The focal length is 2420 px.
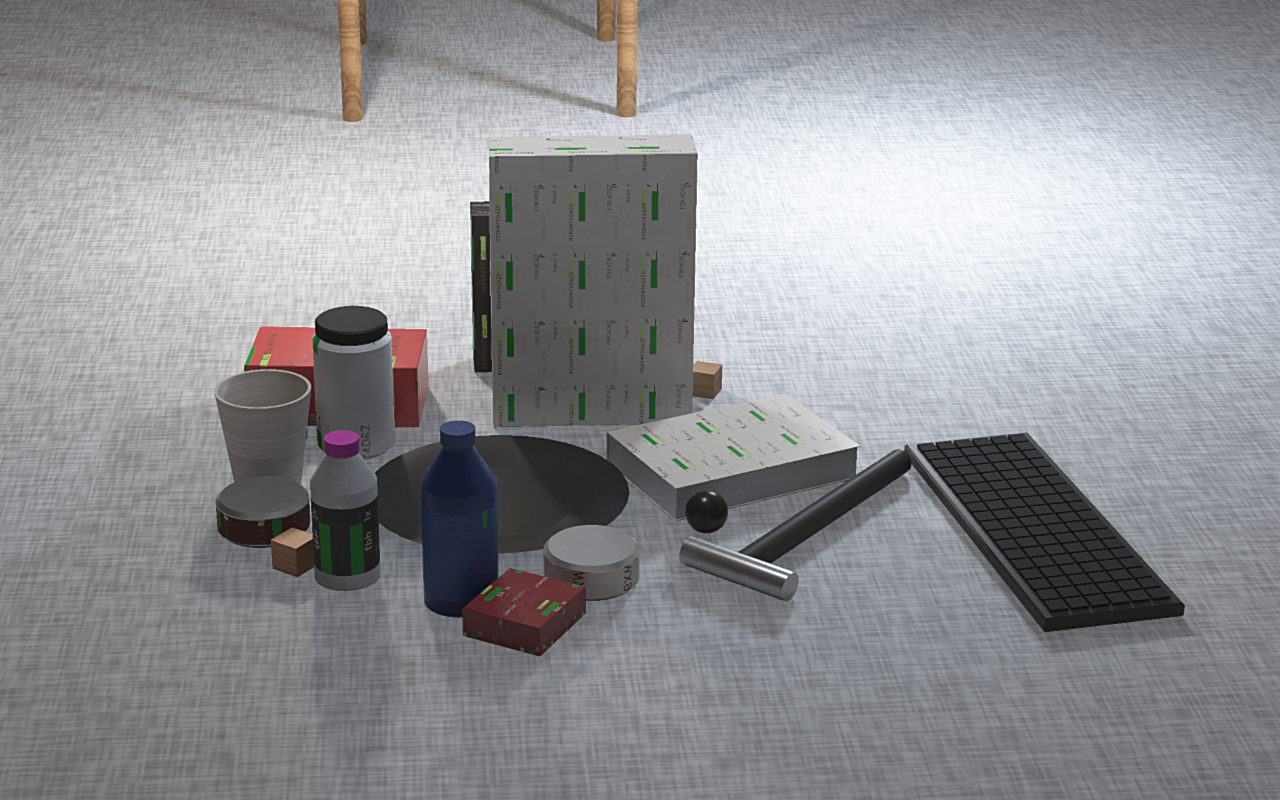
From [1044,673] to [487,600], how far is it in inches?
18.56

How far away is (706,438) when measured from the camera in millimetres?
2338

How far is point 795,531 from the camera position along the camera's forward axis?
2192 millimetres

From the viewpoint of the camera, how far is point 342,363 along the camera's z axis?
2315 mm

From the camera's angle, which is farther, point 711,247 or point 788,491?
point 711,247

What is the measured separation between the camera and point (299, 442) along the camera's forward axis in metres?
2.281

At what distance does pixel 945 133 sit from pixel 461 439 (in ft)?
4.792

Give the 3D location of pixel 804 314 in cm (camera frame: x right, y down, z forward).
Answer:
(18.5, -9.6, 271.9)

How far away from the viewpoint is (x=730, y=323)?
269.3cm

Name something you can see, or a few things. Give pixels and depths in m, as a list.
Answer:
- keyboard (1042, 533): 2.203 m
- box (524, 611): 2.040 m

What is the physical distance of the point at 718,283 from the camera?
2802mm

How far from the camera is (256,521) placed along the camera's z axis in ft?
7.156

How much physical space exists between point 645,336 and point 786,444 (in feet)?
0.623

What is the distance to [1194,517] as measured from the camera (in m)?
2.272

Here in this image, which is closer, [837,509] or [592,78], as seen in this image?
[837,509]

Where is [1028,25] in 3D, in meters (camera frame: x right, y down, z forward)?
(0.614, -0.592, 3.823)

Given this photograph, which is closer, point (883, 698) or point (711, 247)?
point (883, 698)

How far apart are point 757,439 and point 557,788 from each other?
1.908 ft
